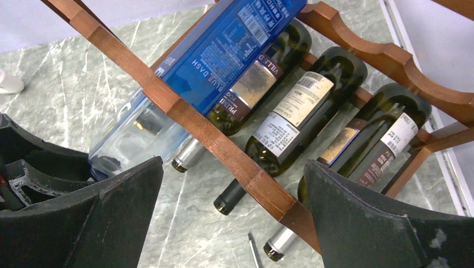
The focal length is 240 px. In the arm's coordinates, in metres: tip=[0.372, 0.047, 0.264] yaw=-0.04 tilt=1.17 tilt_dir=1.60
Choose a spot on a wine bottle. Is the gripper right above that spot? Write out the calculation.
Wine bottle: at (369, 142)
Going straight down, the gripper lands at: (234, 165)
Gap right in the picture ≈ 0.140 m
Gap up in the picture ≈ 0.052 m
Picture right, in the arm's axes = (cos(yaw), sin(yaw)) = (cos(-0.04), sin(-0.04)) = (0.999, -0.040)
Picture up, in the arm's axes = (-sin(yaw), cos(yaw)) = (0.040, 0.999)
Move = gap right × picture right + gap up × picture up = 0.140 × (0.999, -0.040) + 0.052 × (0.040, 0.999) = (0.142, 0.046) m
New position = tip + move = (0.372, 0.047) + (0.142, 0.046) = (0.514, 0.093) m
Distance to move = √(0.142² + 0.046²) = 0.149 m
Lined up (within 0.02 m)? 0.149 ≥ 0.02, so no
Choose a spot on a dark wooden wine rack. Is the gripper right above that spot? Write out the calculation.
Dark wooden wine rack: at (390, 60)
Going straight down, the gripper lands at: (234, 165)
Gap right in the picture ≈ 0.155 m
Gap up in the picture ≈ 0.129 m
Picture right, in the arm's axes = (cos(yaw), sin(yaw)) = (cos(-0.04), sin(-0.04)) = (0.999, -0.040)
Picture up, in the arm's axes = (-sin(yaw), cos(yaw)) = (0.040, 0.999)
Move = gap right × picture right + gap up × picture up = 0.155 × (0.999, -0.040) + 0.129 × (0.040, 0.999) = (0.160, 0.123) m
New position = tip + move = (0.372, 0.047) + (0.160, 0.123) = (0.532, 0.170) m
Distance to move = √(0.160² + 0.123²) = 0.202 m
Lined up (within 0.02 m)? 0.202 ≥ 0.02, so no
